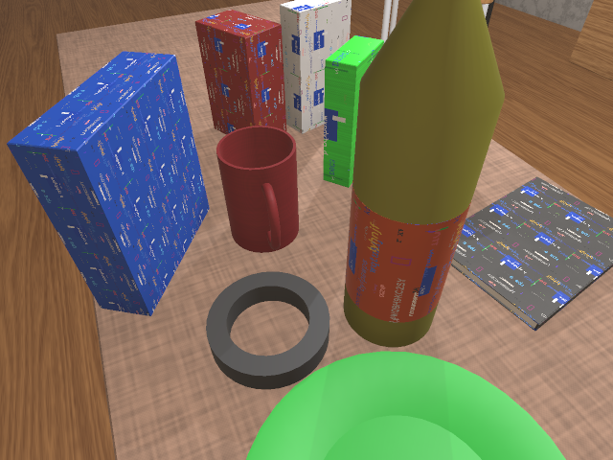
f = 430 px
Q: please estimate depth for the point at (245, 293)
Use a full sentence.
A: From the lens, the point at (245, 293) is about 41.9 cm away.
Q: Is the box near (307, 54) nearer than 110 cm to the camera or not?
A: Yes
Q: Please report the distance between the lens and the mug near (259, 183). Use a full sentence.
A: The mug near (259, 183) is at a depth of 42.1 cm.
Q: Is the point at (161, 40) farther from the camera than the point at (581, 417), or is it the other way around? Use a full sentence.
A: Depth comparison of the point at (161, 40) and the point at (581, 417): the farther is the point at (161, 40).
Q: Is the point at (553, 80) at a shallower depth than the point at (66, 330)?
A: No
